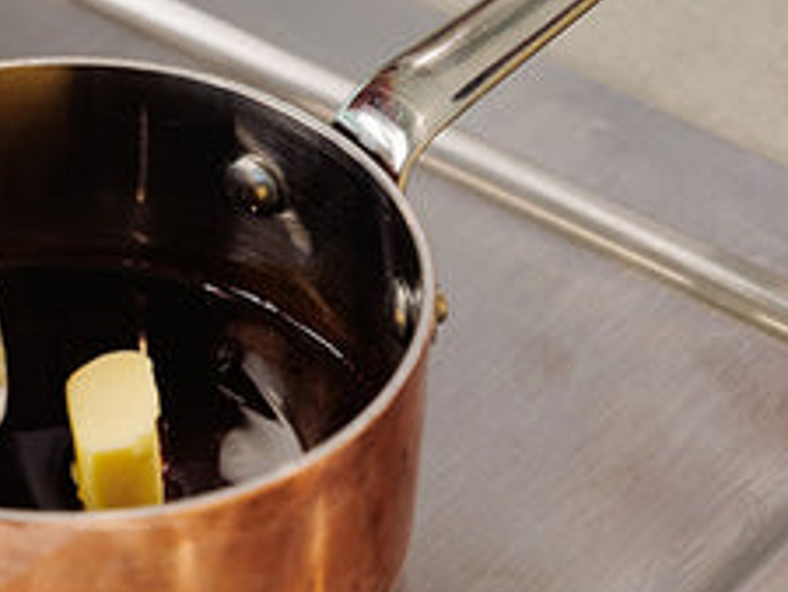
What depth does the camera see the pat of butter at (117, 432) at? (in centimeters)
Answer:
61.0 centimeters from the camera.
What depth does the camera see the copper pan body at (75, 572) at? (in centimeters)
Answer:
57.9 centimeters from the camera.
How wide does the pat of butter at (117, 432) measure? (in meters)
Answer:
Maybe 0.013 meters.
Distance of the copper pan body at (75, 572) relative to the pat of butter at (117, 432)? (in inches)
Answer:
1.5 inches or so.
